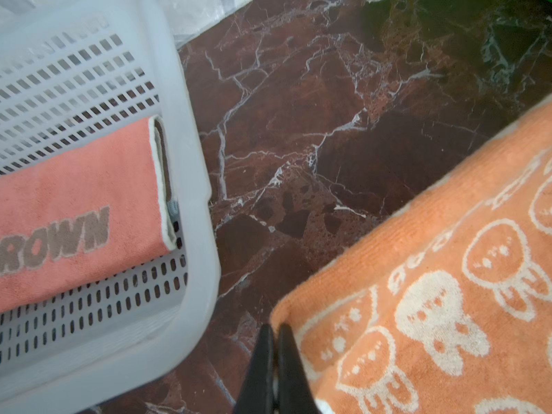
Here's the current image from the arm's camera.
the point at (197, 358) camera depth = 191 mm
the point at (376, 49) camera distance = 243 mm
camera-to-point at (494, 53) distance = 217 mm
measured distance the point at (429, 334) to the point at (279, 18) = 337 mm
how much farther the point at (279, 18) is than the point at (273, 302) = 90 mm
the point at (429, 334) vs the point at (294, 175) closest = The point at (429, 334)
